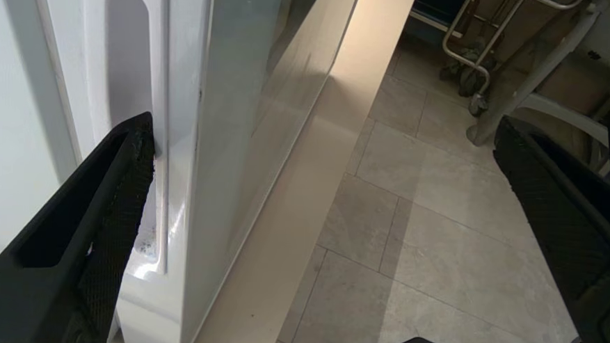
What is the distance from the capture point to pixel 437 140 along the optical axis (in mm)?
1905

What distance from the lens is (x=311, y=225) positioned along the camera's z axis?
0.45 meters

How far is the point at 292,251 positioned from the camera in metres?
0.42

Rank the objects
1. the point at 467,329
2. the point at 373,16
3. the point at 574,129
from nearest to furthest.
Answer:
the point at 373,16 < the point at 467,329 < the point at 574,129

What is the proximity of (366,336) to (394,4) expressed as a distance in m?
0.96

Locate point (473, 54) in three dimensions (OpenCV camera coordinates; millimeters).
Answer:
(738, -518, 1996)

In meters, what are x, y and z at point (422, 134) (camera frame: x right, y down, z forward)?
(0.486, -0.157, 1.902)

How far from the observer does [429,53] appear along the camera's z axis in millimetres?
2223

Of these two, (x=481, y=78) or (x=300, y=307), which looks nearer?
(x=300, y=307)

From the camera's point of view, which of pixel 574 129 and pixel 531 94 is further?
pixel 574 129

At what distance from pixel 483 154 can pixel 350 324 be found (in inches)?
39.24

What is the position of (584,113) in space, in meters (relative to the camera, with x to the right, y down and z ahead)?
(1.112, -0.233, 1.827)

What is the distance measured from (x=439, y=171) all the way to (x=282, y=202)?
1467 millimetres

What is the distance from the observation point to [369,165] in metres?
1.73

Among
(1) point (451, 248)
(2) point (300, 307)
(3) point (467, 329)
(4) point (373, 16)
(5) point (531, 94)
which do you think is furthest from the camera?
(5) point (531, 94)

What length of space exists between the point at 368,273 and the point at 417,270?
0.601 ft

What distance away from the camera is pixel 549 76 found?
70.66 inches

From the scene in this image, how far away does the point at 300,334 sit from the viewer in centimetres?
129.0

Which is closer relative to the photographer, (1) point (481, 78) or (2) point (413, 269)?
(2) point (413, 269)

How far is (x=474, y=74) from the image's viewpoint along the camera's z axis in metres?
2.04

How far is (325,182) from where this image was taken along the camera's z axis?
1.575 feet

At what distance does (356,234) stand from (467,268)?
406 mm

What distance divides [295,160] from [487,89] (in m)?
1.79
